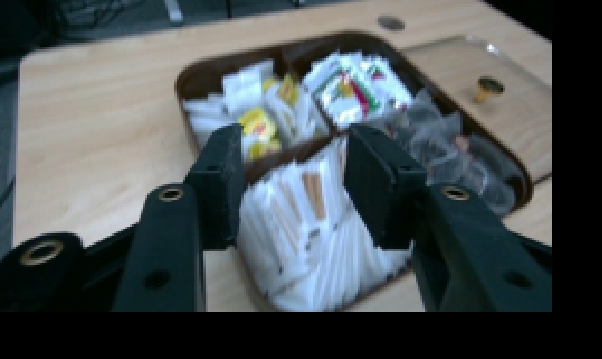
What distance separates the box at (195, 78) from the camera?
Approx. 296 mm.
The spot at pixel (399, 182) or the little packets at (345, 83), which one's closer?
The spot at pixel (399, 182).
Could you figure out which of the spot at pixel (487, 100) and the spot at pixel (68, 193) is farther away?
The spot at pixel (487, 100).
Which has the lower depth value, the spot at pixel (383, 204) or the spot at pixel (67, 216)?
The spot at pixel (383, 204).
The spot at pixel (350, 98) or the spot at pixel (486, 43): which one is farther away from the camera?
The spot at pixel (486, 43).
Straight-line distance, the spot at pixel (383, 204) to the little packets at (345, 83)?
Approx. 246 mm.
